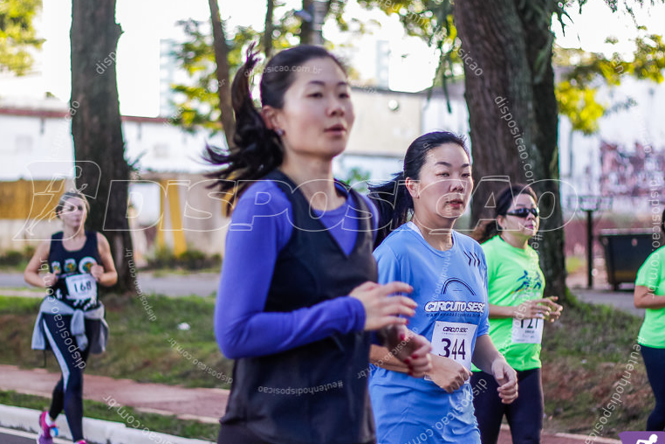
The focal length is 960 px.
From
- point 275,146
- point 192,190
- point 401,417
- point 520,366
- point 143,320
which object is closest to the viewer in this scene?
point 275,146

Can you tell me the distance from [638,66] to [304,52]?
472 inches

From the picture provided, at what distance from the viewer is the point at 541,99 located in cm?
1063

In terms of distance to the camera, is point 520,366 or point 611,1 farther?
point 611,1

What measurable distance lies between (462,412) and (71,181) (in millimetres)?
16704

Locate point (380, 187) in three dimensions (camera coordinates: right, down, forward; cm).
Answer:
(19, -14, 386)

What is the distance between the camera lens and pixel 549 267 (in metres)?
9.69

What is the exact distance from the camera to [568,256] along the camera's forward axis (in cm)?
2509

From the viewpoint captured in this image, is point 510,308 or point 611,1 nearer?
point 510,308

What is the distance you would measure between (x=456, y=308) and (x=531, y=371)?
169cm

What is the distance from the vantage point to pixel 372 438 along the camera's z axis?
8.40 feet

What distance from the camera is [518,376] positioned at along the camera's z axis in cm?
501

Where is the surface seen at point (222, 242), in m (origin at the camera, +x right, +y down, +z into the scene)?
(-3.13, 0.58, 27.23)

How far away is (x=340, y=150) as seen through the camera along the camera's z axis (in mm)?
2458

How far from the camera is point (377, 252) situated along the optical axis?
3.53 meters

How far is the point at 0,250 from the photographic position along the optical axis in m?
28.0

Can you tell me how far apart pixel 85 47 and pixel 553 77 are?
5875 millimetres

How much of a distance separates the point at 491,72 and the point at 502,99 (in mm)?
267

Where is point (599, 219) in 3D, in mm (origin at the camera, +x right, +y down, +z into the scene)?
(7211, -57, 26356)

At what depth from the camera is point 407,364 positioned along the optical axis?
2.91 meters

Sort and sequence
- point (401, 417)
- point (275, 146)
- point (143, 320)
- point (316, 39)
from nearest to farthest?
1. point (275, 146)
2. point (401, 417)
3. point (316, 39)
4. point (143, 320)

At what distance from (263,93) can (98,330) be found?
15.3ft

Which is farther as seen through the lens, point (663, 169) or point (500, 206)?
point (663, 169)
